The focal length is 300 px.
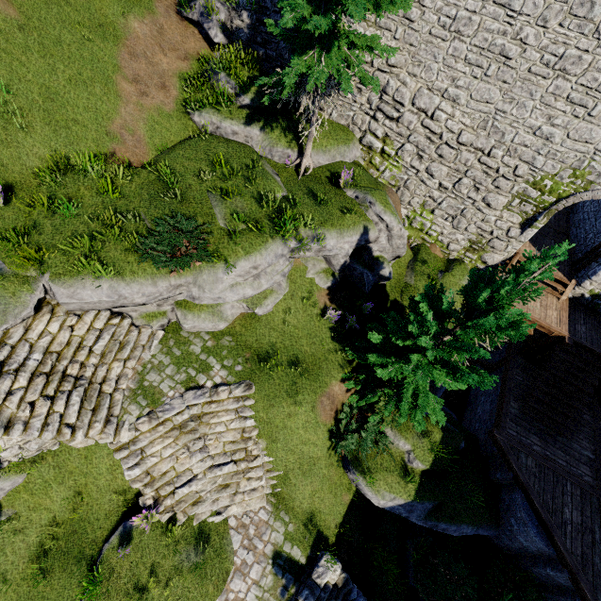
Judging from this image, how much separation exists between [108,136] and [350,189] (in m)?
8.97

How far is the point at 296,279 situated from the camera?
38.0ft

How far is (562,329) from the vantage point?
12.3 meters

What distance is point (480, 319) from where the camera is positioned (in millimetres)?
6886

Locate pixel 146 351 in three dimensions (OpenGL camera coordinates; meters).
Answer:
(-5.16, -1.72, -10.11)

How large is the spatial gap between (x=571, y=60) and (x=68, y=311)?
17.1 m

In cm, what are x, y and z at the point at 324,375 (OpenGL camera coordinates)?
(85, -274, -1091)

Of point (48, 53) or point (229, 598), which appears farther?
point (48, 53)

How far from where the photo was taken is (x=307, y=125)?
496 inches

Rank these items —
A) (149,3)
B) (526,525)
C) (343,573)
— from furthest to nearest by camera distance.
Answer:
(149,3) → (526,525) → (343,573)

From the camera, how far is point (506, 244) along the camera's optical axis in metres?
13.5

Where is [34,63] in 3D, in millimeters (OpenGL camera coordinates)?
(-8535, 7586, -9680)

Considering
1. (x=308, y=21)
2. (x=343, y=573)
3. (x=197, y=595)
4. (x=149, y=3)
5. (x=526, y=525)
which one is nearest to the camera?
(x=308, y=21)

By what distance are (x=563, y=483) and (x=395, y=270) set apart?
991 cm

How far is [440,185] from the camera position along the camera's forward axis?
13.1 meters

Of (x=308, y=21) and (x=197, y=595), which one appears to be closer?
(x=308, y=21)

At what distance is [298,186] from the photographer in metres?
11.8

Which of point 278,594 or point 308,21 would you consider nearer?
point 308,21

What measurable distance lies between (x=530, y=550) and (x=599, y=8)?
16.9 meters

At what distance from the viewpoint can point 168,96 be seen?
1227 centimetres

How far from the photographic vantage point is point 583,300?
13205 millimetres

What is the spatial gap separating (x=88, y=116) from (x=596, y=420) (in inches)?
893

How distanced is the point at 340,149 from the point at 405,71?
3545mm
